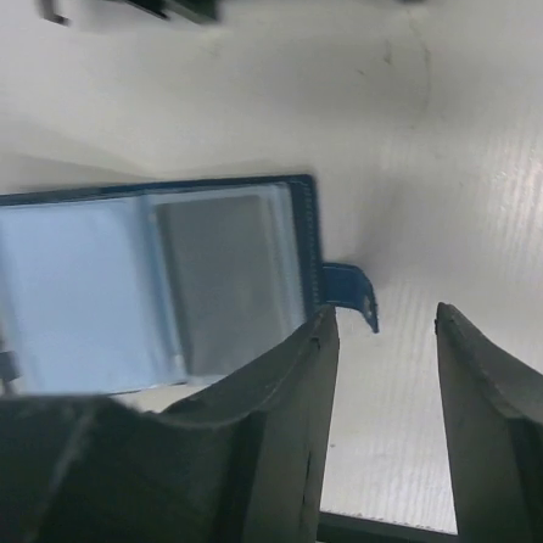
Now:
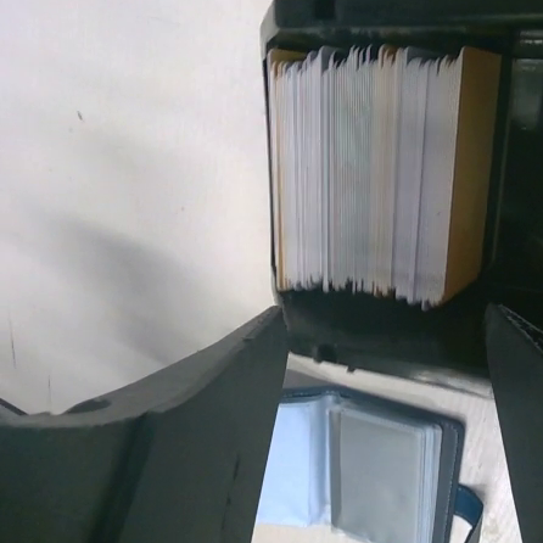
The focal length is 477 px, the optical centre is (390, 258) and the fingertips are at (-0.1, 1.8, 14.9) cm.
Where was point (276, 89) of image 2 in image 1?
out of view
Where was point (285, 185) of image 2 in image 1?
out of view
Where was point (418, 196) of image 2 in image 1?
out of view
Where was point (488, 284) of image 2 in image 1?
out of view
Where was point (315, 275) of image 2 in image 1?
out of view
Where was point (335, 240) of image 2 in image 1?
out of view
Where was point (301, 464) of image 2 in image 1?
[129, 298]
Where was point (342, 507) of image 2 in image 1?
[194, 344]
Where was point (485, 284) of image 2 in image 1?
out of view
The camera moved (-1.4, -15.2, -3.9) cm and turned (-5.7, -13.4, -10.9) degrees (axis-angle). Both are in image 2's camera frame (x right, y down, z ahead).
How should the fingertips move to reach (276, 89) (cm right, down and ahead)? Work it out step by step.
Same point in image 1: out of view, so can't triangulate
Depth ~ 17.2 cm
Right of the camera = (x - centre x) * depth / focal length = (276 - 390) * 17.2 / 477 = -4.1 cm
Down from the camera = (y - centre y) * depth / focal length = (89 - 258) * 17.2 / 477 = -6.1 cm
Offset = (right, down, depth) - fingertips = (-4.1, -6.1, 17.2) - (-0.1, 1.8, 14.9) = (-4.0, -7.9, 2.3) cm
Between the fingers? no
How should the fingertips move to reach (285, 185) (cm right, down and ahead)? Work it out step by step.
Same point in image 1: out of view, so can't triangulate
Depth ~ 18.2 cm
Right of the camera = (x - centre x) * depth / focal length = (285 - 390) * 18.2 / 477 = -4.0 cm
Down from the camera = (y - centre y) * depth / focal length = (185 - 258) * 18.2 / 477 = -2.8 cm
Offset = (right, down, depth) - fingertips = (-4.0, -2.8, 18.2) - (-0.1, 1.8, 14.9) = (-3.9, -4.6, 3.3) cm
Between the fingers? no
